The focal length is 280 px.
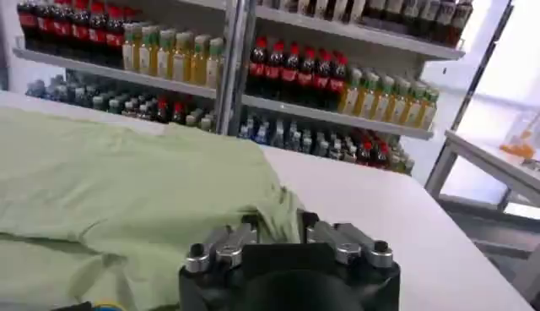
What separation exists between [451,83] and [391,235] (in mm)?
1725

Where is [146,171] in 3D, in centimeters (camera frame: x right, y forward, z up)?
(-16.8, 36.8, -1.4)

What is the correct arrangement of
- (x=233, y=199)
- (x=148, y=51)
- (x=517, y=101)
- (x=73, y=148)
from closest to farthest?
(x=233, y=199) < (x=73, y=148) < (x=148, y=51) < (x=517, y=101)

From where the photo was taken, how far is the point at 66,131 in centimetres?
42.4

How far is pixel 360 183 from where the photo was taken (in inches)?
19.25

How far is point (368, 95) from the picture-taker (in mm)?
1229

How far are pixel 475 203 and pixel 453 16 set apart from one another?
65.39 inches

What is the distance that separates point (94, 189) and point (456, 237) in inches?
18.53

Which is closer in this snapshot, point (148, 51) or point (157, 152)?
point (157, 152)

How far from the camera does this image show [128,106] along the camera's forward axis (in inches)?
50.30

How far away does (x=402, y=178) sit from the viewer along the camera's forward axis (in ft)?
1.803

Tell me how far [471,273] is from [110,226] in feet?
1.295

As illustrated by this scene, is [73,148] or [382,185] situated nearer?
[73,148]

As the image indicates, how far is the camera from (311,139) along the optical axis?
1425mm

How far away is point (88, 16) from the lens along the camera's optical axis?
1.161 metres

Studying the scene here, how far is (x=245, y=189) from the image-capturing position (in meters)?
0.369

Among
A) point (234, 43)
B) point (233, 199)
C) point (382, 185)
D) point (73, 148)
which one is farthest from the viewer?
point (234, 43)

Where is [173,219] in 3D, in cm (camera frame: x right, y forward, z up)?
(-10.0, 27.9, -5.8)

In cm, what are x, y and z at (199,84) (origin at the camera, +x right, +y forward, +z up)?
(-33.0, 124.8, 33.9)

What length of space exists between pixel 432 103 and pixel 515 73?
3.379 feet

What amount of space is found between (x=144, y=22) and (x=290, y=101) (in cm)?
77.8

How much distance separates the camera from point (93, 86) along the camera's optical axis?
1365 millimetres
